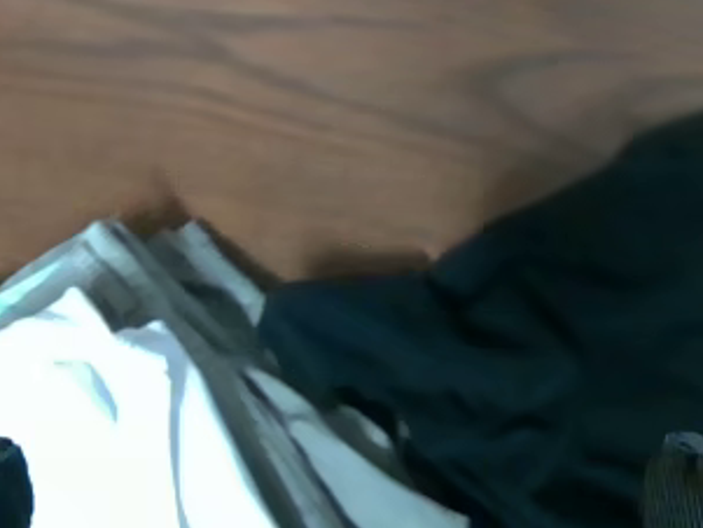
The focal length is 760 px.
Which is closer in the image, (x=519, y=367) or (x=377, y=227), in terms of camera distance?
(x=519, y=367)

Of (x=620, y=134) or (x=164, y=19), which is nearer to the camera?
(x=620, y=134)

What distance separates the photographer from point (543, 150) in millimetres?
454

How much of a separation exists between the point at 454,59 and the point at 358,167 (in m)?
0.096

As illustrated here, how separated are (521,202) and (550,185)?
2.0 cm

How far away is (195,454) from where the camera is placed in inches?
12.80

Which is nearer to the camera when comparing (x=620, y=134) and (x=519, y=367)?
(x=519, y=367)

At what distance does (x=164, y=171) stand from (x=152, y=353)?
0.177m

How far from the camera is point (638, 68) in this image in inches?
18.20

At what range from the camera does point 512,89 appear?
469 mm

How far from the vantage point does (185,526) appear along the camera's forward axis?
12.46 inches

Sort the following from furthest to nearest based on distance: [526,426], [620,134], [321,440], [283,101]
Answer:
[283,101] > [620,134] > [526,426] > [321,440]

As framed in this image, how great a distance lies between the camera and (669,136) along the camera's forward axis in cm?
44.6

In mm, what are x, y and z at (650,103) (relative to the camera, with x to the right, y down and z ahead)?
(180, -97, 454)

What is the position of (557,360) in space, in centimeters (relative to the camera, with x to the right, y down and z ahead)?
(11.0, 5.1, 41.5)

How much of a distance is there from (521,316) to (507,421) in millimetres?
58

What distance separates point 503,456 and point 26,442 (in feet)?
0.740

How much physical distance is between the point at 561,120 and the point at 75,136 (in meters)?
0.315

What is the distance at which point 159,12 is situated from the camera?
52.3 centimetres

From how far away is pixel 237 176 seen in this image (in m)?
0.475

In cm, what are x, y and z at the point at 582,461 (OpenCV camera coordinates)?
(11.8, 10.0, 39.8)

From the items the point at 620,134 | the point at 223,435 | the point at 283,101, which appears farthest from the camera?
the point at 283,101

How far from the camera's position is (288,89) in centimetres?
48.9
